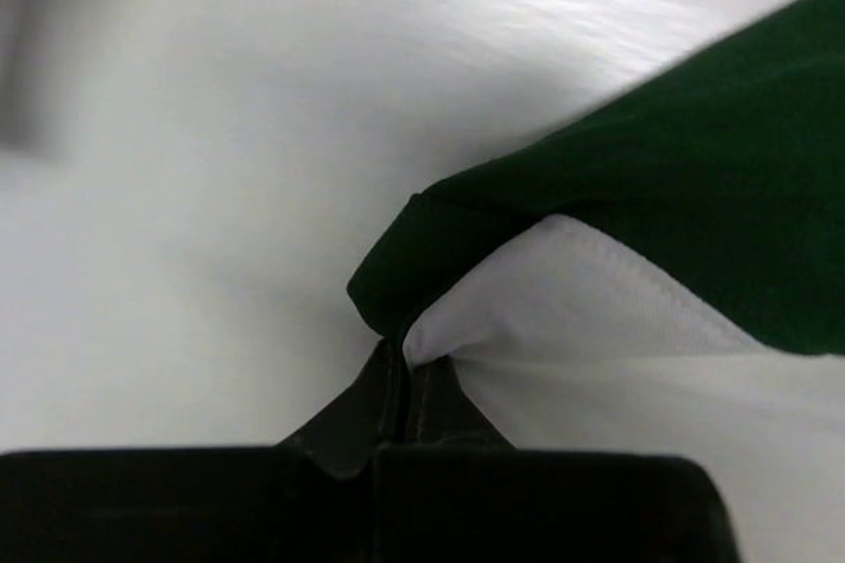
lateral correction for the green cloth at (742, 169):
Right
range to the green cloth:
12 cm
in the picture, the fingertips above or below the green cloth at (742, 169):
Below
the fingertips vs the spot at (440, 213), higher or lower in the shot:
Lower
